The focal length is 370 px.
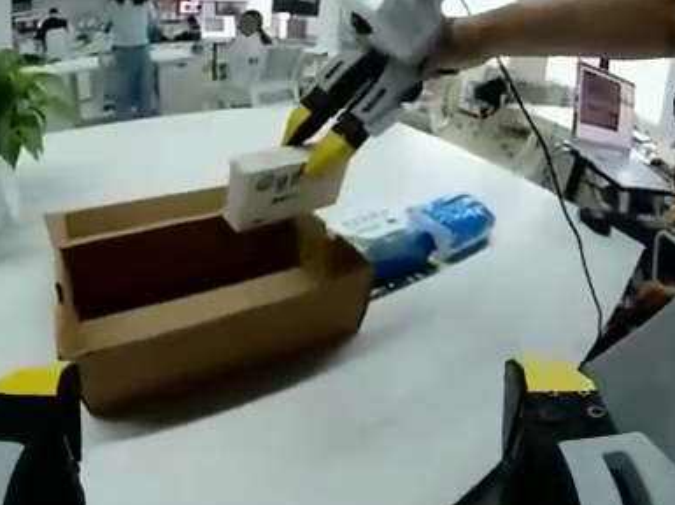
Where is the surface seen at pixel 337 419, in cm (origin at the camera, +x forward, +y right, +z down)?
(31.2, 0.4, 15.1)

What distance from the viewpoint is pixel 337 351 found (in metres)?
0.381

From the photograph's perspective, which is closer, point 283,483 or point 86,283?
point 283,483

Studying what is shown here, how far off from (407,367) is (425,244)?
18.7 cm

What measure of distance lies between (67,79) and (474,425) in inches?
132.05

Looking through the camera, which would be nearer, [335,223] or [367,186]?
[335,223]

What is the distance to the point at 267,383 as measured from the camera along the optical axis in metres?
0.335

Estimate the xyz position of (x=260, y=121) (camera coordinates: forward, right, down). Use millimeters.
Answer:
(1035, -225, -386)

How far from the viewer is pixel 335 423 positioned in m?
0.309

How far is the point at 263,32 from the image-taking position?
2412 mm

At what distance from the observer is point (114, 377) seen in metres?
0.244

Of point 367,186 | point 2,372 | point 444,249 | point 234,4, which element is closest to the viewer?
point 2,372

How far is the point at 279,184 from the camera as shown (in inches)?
11.90

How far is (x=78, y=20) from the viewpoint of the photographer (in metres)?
4.236

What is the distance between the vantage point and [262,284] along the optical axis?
17.59 inches

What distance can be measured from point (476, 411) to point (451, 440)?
4.5 cm

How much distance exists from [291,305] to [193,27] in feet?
19.310

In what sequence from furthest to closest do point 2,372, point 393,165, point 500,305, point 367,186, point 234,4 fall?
point 234,4 → point 393,165 → point 367,186 → point 500,305 → point 2,372

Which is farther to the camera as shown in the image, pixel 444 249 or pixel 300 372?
pixel 444 249

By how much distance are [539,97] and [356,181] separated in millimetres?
4661

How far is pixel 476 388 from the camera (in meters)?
0.354

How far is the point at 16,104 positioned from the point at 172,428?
1.759 ft

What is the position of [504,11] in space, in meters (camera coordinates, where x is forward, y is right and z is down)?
(0.261, 0.161, -0.209)
